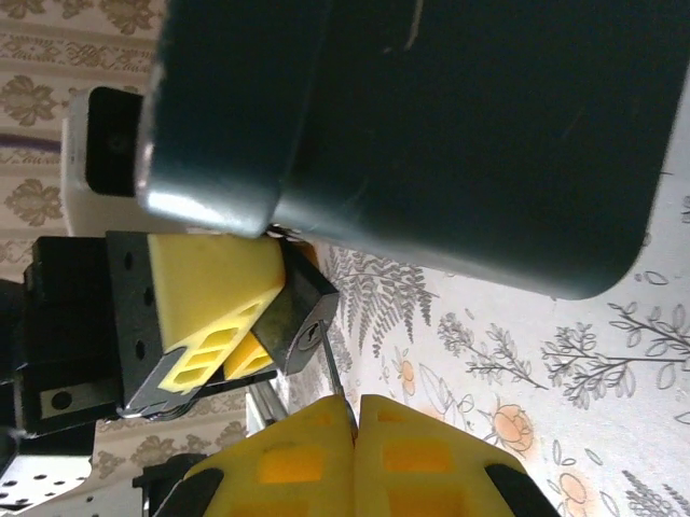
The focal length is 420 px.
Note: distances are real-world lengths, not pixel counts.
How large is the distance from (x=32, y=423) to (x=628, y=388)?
0.597 ft

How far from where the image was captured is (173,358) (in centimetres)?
11.9

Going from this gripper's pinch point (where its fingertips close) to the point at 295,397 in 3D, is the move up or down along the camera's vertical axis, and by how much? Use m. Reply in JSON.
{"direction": "down", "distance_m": 0.107}

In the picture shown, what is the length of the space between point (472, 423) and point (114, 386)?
5.43 inches

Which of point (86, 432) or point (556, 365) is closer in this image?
point (556, 365)

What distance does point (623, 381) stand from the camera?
0.111 meters

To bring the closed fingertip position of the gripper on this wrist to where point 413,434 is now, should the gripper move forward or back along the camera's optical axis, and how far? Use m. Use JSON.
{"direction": "back", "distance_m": 0.020}

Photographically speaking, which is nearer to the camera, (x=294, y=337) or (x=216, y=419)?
(x=294, y=337)

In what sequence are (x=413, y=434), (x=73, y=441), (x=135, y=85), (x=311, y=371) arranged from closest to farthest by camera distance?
1. (x=413, y=434)
2. (x=73, y=441)
3. (x=311, y=371)
4. (x=135, y=85)

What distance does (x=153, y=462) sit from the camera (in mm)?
701

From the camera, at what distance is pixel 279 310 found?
121 mm

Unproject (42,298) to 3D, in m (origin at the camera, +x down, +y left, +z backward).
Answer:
(0.014, 0.104, -0.141)

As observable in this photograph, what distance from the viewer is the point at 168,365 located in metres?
0.122

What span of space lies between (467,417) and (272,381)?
0.400 metres

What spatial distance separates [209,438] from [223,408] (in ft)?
0.189

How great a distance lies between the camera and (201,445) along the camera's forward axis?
732 millimetres

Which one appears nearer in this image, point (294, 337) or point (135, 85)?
point (294, 337)

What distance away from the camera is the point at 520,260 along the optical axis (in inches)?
2.62

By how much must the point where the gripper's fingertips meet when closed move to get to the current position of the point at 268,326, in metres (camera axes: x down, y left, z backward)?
(-0.015, 0.025, -0.031)

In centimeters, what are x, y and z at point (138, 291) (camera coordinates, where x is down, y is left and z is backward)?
(1.0, 6.3, -12.6)

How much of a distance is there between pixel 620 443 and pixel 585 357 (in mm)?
23

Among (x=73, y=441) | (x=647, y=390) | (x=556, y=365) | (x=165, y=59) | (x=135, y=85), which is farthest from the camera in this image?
(x=135, y=85)

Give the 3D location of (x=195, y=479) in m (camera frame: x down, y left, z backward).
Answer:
(0.032, 0.022, -0.061)

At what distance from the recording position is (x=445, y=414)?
18.8 cm

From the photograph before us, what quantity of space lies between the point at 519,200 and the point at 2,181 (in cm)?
73.8

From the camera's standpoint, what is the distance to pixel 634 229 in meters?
0.069

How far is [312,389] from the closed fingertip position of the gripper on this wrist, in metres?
0.295
